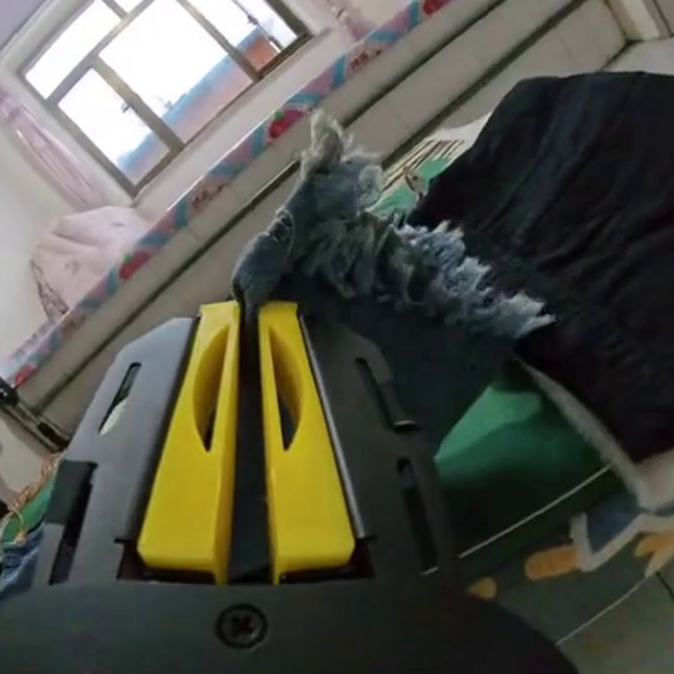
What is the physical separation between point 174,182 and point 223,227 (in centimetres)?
233.5

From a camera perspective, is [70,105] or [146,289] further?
[70,105]

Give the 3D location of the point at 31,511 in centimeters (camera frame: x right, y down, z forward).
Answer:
(-106.7, 65.7, 114.5)

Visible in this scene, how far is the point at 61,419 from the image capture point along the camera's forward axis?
200.3 cm

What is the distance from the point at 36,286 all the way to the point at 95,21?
283.0 cm

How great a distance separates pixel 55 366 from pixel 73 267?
1.153 m

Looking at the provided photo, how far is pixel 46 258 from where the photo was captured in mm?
2727

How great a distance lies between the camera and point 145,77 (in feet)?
10.884

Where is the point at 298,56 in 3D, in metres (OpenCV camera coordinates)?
(-0.273, -2.714, 3.458)

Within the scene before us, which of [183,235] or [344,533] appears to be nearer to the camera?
[344,533]

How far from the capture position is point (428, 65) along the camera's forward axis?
1.634 meters

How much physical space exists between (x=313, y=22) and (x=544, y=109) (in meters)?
4.061

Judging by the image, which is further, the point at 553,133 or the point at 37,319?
the point at 37,319

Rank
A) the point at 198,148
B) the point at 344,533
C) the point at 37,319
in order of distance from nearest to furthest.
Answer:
the point at 344,533 → the point at 37,319 → the point at 198,148

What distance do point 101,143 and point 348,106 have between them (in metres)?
3.185

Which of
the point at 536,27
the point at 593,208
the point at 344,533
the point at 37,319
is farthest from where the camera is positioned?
the point at 37,319

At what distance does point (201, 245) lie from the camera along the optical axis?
1803mm

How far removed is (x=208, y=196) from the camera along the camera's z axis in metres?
1.719

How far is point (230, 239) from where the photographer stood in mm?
1814

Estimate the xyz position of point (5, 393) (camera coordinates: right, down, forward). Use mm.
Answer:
(-1607, 303, 1583)

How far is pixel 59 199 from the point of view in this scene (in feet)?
11.030

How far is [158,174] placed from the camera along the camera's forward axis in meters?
3.649

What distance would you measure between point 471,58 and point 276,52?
8.978ft
